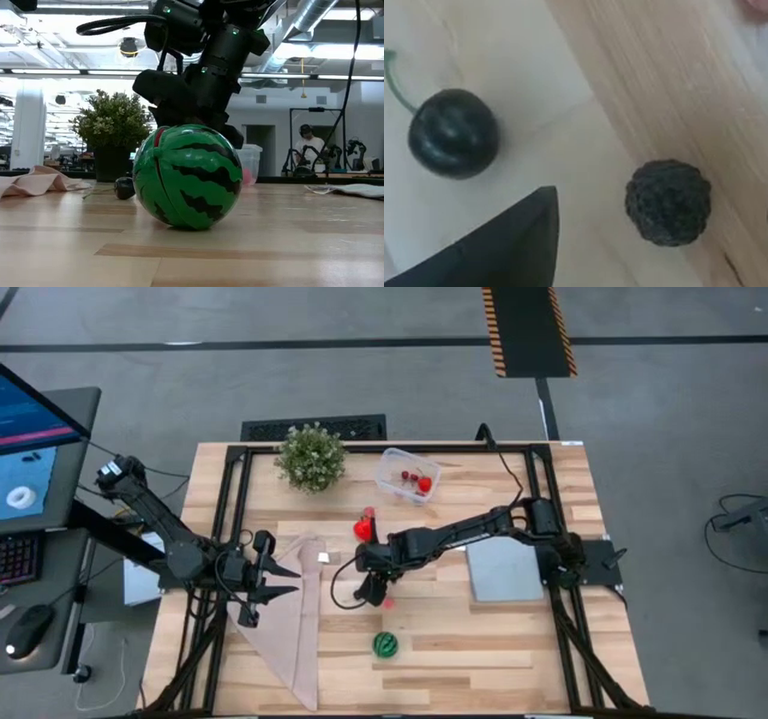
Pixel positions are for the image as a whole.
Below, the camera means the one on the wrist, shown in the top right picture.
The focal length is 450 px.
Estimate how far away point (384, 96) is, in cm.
14.8
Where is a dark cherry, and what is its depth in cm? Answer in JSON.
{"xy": [455, 132], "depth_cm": 12.4}
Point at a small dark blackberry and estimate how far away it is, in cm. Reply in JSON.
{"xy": [669, 203], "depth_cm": 11.7}
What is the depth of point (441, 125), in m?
0.123
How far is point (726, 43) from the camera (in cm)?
12.6
